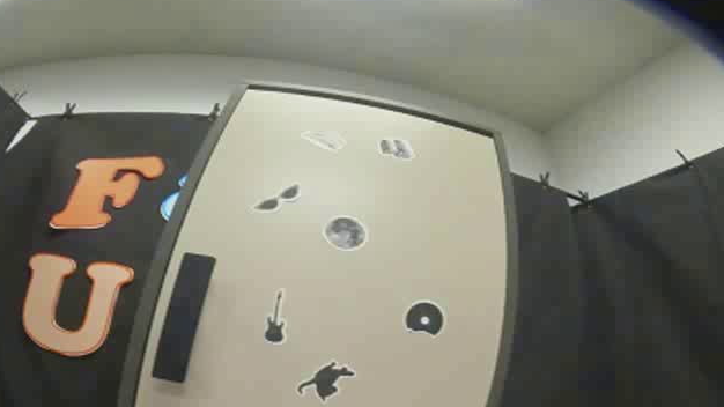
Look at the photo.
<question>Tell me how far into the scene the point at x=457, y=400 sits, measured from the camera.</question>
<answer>13.1 inches</answer>
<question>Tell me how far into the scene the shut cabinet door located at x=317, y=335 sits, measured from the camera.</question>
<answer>12.9 inches</answer>
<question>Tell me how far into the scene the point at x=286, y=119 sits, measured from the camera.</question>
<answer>18.8 inches</answer>
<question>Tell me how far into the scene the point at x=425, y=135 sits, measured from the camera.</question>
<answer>21.1 inches</answer>
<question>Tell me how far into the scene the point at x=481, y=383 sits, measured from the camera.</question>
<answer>13.8 inches</answer>
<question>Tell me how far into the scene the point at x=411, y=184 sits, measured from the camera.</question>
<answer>18.4 inches</answer>
